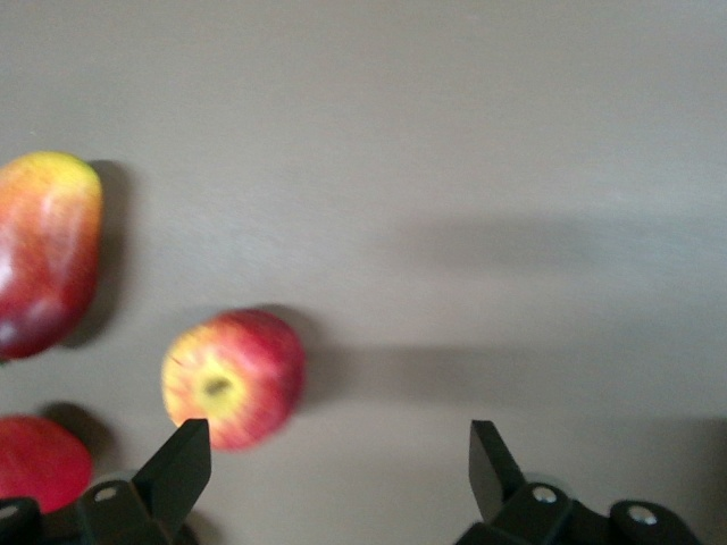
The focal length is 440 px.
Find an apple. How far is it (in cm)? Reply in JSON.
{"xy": [234, 378], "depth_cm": 20.9}
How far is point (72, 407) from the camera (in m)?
0.282
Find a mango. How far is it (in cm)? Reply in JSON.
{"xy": [42, 252], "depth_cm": 22.6}
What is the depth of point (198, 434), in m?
0.142
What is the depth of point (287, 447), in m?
0.274
